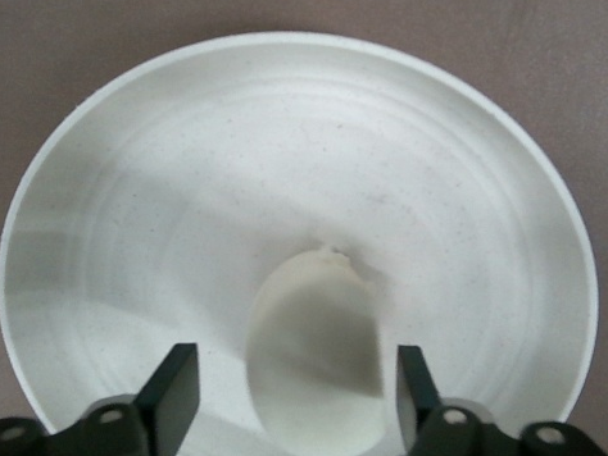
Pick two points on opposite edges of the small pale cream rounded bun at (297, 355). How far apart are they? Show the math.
Physical span ≈ 4.1 cm
Opposite edges: (245, 359), (380, 350)
Span in pixels = √((380 − 245)² + (359 − 350)²) = 135 px
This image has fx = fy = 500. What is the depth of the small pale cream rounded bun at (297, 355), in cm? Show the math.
Depth = focal length × physical span / span in pixels = 500 × 4.1 / 135 = 15.2 cm
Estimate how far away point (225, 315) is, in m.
0.188
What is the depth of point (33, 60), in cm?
16.4
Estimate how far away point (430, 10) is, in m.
0.155
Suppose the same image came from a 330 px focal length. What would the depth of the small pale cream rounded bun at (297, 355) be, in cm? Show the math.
Depth = focal length × physical span / span in pixels = 330 × 4.1 / 135 = 10.0 cm
